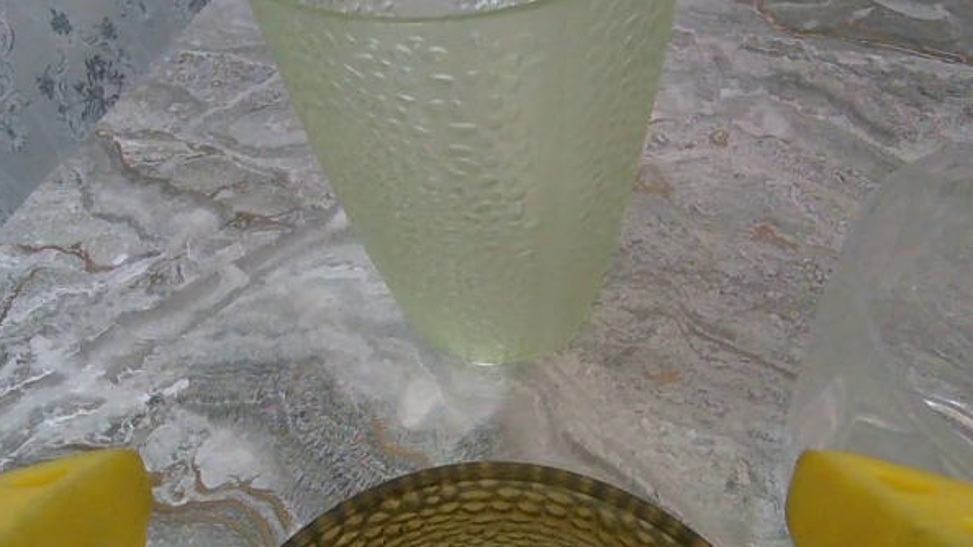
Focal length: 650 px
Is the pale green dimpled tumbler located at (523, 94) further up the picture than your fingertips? Yes.
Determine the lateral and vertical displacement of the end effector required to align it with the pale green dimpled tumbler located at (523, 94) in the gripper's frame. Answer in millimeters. 8 millimeters to the right, 51 millimeters up.
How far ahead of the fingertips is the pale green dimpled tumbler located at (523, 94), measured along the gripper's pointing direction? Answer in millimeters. Roughly 28 millimeters.
